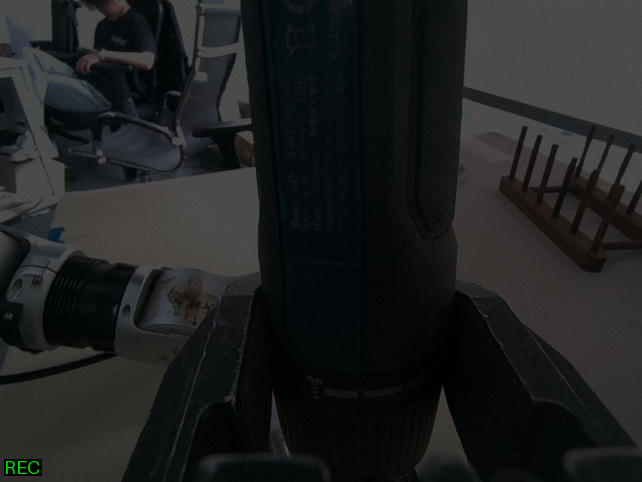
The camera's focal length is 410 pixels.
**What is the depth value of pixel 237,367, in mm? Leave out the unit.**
62

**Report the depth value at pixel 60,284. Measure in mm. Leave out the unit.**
249

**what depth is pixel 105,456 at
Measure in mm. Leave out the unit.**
261

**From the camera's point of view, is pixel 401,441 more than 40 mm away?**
yes

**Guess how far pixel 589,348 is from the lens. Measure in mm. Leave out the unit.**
344

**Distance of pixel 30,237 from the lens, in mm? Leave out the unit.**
267

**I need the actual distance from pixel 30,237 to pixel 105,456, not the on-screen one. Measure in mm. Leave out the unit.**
151

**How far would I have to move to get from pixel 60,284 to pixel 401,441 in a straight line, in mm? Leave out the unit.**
243

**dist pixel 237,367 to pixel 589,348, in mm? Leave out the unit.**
380

